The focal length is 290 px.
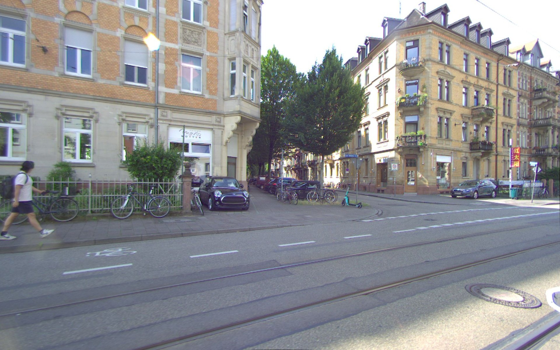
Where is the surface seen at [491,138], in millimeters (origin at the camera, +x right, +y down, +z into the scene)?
(24719, -4345, 33951)

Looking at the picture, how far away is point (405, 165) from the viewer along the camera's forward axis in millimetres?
28340

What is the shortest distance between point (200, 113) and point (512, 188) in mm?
25322

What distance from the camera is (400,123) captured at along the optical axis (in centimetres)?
2831

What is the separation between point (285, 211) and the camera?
40.0ft

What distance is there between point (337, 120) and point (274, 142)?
2428cm

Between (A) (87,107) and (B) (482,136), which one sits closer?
(A) (87,107)

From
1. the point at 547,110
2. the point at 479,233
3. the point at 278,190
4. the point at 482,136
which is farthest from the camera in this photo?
the point at 547,110

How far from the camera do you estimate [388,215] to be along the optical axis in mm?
11654

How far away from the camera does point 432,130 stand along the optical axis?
1094 inches

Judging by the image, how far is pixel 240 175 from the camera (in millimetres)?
19257

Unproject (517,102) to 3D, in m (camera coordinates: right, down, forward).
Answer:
(30.84, -9.46, 37.68)

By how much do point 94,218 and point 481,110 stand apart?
3539 cm

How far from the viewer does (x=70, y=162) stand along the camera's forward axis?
13.5 metres

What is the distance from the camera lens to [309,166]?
63172 mm

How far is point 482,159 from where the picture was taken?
109 feet

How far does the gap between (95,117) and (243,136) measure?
27.5ft

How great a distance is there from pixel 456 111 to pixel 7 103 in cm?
3495

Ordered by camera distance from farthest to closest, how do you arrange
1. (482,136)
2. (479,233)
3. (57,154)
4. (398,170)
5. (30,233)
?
(482,136)
(398,170)
(57,154)
(479,233)
(30,233)

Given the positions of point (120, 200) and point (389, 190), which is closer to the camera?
point (120, 200)

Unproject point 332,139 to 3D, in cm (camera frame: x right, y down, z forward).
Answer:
(291, -209, 1651)

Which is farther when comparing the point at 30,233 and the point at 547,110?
the point at 547,110

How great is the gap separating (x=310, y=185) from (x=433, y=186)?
16.2 meters
